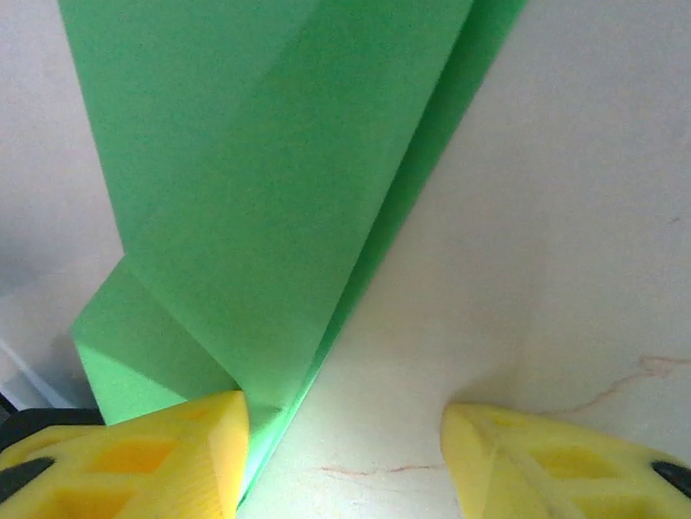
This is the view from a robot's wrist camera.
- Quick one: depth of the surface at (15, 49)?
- 9.2 centimetres
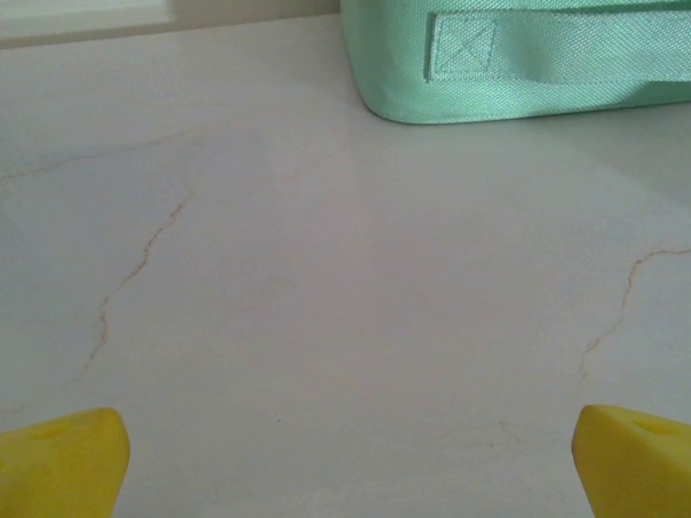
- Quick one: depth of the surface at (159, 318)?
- 18.3 centimetres
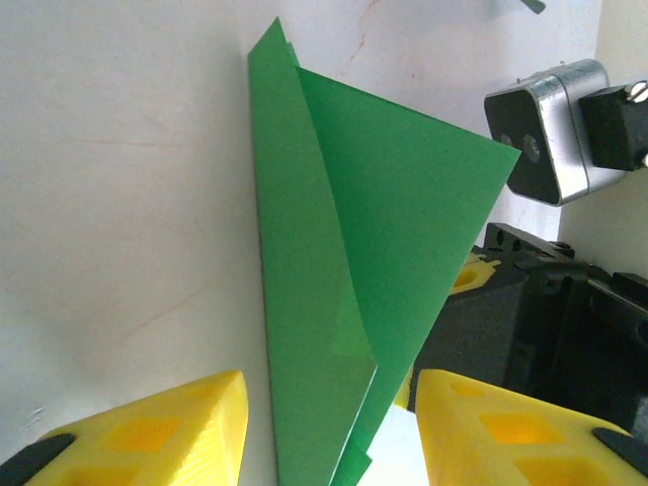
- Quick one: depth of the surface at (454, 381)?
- 8.2 centimetres
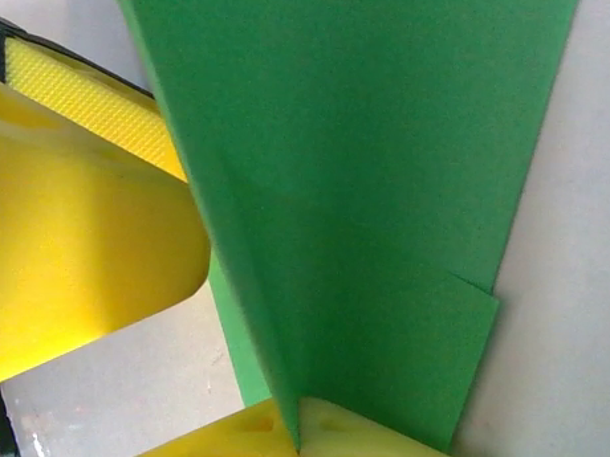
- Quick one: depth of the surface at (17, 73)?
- 11.1 centimetres
